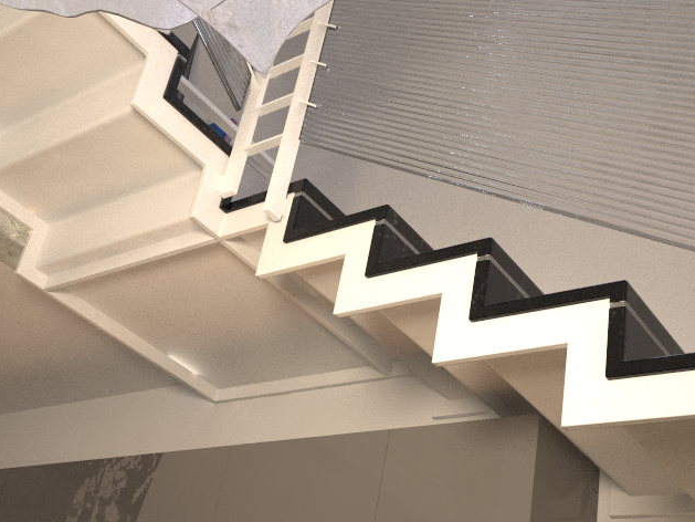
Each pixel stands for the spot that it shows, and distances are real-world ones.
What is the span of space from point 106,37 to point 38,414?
2.39 meters

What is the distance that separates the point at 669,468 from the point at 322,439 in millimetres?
1128

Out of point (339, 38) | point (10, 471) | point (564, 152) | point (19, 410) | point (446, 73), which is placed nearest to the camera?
point (564, 152)

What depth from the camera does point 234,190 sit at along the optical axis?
2.72m

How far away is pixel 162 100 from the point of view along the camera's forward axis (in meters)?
2.65

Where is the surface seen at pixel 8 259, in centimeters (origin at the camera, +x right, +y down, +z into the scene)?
(-117, -1, 329)

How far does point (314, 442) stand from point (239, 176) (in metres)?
0.80

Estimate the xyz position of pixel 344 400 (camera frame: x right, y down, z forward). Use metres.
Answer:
(-0.01, 0.48, 3.37)

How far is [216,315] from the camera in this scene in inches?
128

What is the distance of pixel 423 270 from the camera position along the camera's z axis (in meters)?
2.17

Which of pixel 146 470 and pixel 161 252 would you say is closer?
pixel 161 252

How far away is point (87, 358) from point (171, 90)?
5.32ft

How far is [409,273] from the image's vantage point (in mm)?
2195

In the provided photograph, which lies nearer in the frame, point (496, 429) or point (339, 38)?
point (496, 429)

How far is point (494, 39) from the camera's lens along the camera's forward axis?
237 cm

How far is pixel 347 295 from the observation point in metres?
2.28

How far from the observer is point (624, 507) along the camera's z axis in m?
2.56

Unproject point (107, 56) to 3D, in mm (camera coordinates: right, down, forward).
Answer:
(-680, -578, 2759)

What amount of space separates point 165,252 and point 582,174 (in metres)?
1.33

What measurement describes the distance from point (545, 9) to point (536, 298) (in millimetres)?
755

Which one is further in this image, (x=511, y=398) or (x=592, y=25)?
(x=511, y=398)

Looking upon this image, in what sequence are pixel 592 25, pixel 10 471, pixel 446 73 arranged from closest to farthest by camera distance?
pixel 592 25 < pixel 446 73 < pixel 10 471

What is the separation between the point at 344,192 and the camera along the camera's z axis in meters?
3.99
